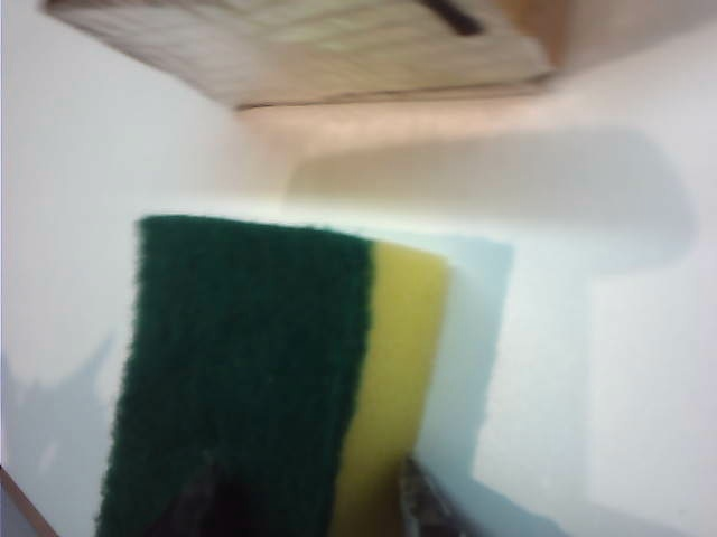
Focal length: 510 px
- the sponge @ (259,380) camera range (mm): 92
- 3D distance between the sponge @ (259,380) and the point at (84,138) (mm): 172
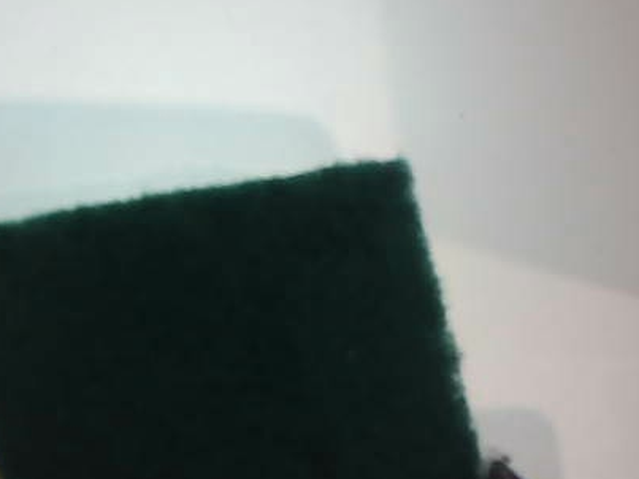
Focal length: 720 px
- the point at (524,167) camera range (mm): 163
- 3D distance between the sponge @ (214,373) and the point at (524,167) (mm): 95
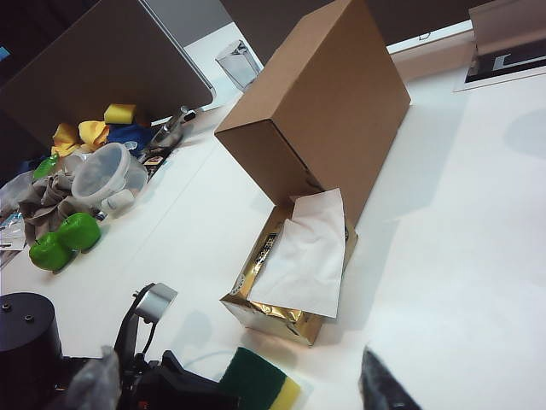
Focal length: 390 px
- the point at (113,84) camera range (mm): 1065
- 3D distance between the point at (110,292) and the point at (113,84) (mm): 641
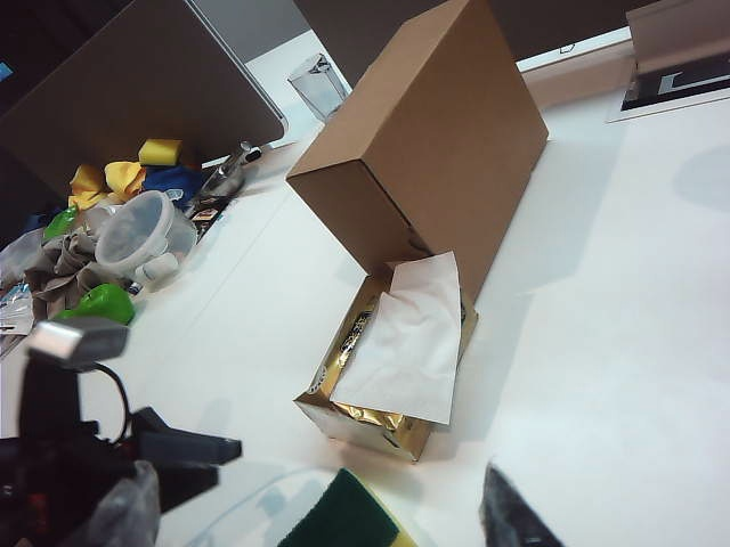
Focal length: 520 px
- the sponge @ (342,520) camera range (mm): 347
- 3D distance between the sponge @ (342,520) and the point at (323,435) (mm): 105
